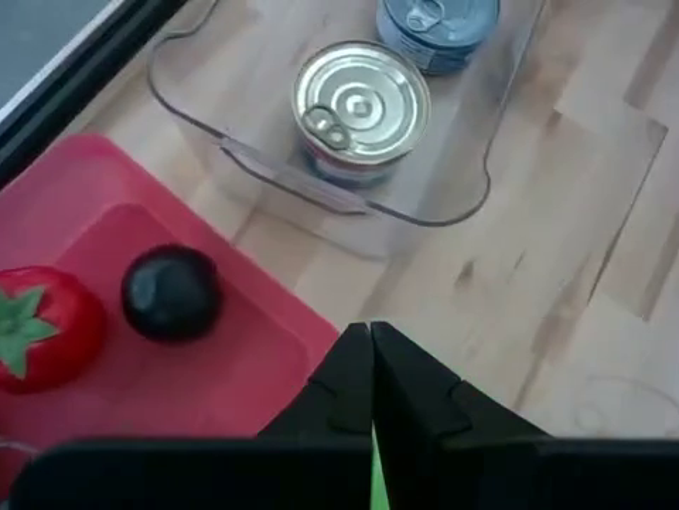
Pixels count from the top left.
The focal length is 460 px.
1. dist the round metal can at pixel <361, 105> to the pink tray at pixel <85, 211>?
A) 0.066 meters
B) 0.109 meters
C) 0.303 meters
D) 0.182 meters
D)
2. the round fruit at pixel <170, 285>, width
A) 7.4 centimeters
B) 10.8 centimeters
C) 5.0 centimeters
C)
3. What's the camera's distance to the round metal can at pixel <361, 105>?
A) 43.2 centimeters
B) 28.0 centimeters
B)
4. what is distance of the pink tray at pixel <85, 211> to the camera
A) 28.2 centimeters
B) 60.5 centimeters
A)
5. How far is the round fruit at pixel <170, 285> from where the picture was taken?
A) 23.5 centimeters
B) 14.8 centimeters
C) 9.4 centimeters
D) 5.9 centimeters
A)
